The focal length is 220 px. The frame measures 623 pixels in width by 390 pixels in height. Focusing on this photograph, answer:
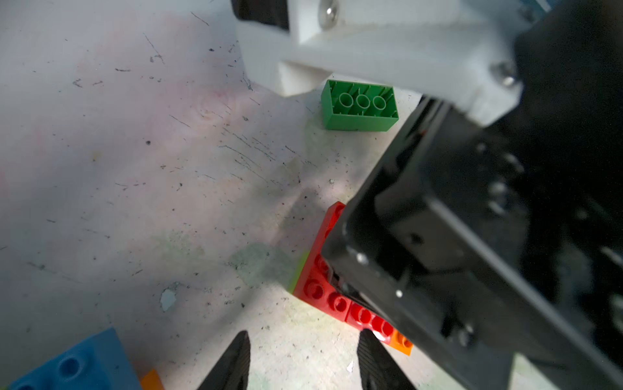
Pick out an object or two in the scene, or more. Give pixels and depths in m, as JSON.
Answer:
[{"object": "green brick", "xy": [359, 106], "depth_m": 0.181}]

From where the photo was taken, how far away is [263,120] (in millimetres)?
181

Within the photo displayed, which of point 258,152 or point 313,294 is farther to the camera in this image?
point 258,152

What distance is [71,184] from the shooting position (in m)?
0.143

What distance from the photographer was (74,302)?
13.1 centimetres

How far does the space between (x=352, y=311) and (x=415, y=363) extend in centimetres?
9.1

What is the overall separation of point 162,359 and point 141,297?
0.124 feet

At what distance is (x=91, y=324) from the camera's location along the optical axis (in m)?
0.130

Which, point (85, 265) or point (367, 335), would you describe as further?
point (85, 265)

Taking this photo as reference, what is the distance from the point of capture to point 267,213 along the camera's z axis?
16.6 centimetres

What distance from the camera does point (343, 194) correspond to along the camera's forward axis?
0.604 ft

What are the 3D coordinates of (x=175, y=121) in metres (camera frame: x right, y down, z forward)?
(-0.098, -0.062, 0.165)

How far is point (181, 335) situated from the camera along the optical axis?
0.456ft

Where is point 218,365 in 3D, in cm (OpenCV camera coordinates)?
(-2.8, 4.8, 7.2)

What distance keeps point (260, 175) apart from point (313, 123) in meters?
0.065

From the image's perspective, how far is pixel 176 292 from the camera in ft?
0.470

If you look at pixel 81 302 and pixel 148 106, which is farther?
pixel 148 106

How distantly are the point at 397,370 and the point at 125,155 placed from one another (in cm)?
19.5
